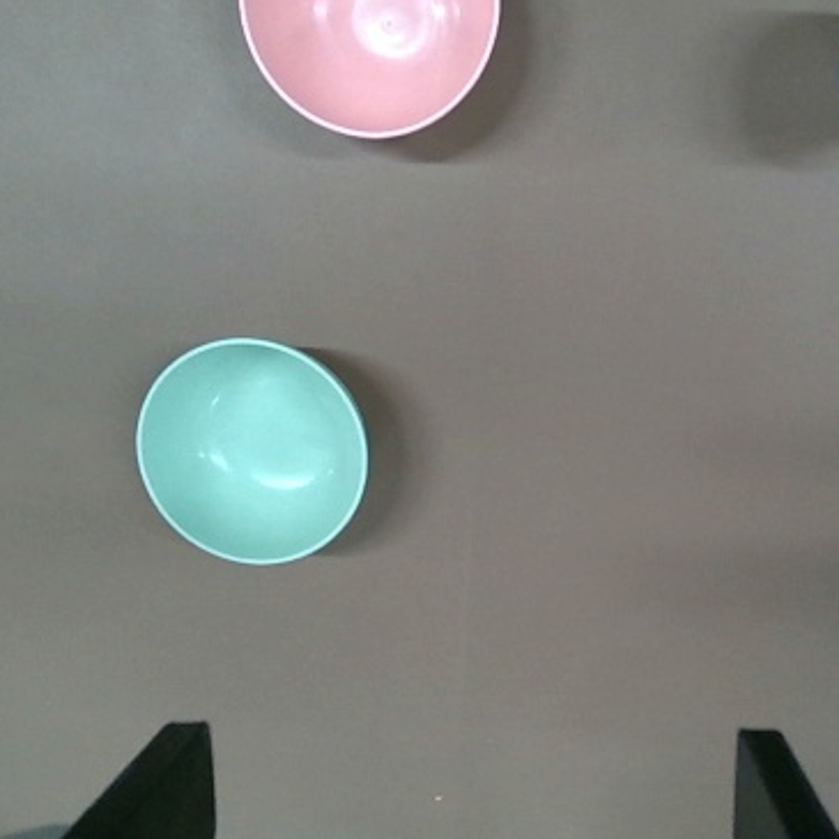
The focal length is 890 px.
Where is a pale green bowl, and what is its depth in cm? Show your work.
Position in the image: (251, 437)
Endpoints: (146, 398), (357, 504)
Size in the image = sqrt((357 - 146)^2 + (504 - 398)^2) = 236 px
Actual size ≈ 13.5 cm
Distance from the camera = focal length * actual size / size in the image = 890 * 13.5 / 236 = 50.9 cm
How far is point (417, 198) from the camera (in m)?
0.529
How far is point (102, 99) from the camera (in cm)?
52.3
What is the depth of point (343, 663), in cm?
59.9
